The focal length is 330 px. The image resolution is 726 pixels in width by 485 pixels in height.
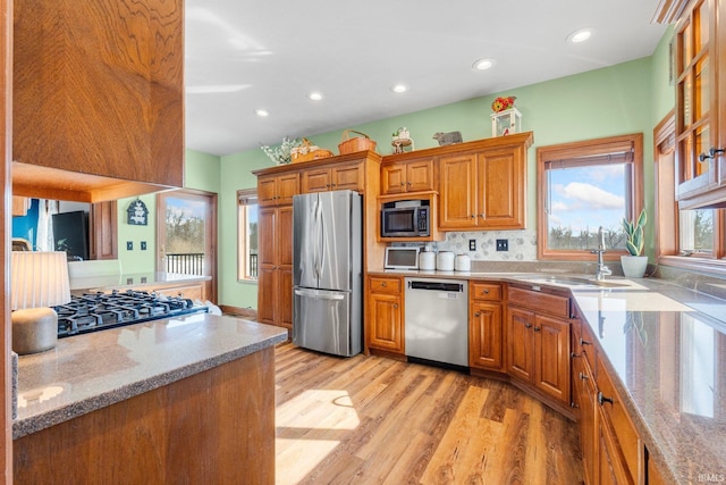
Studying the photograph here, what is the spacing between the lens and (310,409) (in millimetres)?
2295

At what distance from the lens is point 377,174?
3.55 metres

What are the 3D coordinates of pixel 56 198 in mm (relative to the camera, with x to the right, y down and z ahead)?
(-1168, -168, 1249)

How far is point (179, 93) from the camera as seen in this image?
1.00 meters

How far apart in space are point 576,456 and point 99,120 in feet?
8.26

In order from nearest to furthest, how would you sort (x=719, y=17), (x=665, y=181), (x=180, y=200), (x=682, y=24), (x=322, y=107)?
(x=719, y=17) < (x=682, y=24) < (x=665, y=181) < (x=322, y=107) < (x=180, y=200)

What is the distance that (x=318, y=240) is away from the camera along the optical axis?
136 inches

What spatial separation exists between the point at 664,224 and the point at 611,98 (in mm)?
1127

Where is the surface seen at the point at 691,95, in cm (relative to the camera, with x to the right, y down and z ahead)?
(129, -58, 129)

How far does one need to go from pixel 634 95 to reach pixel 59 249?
594 cm

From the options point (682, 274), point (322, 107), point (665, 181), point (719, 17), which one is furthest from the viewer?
point (322, 107)

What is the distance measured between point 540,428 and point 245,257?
14.8 feet

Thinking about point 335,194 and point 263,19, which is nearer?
point 263,19

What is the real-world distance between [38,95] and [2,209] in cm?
52

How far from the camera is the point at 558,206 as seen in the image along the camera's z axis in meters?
3.03

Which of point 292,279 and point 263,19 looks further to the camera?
point 292,279

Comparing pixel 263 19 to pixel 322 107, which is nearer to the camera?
pixel 263 19

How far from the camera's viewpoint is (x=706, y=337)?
1001 millimetres

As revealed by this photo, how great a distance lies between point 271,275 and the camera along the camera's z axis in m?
4.19

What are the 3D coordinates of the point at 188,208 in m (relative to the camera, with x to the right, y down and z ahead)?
(-2.68, -0.52, 5.05)

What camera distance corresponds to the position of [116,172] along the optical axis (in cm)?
88

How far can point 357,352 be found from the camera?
133 inches

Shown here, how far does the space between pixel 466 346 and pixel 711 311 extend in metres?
1.72
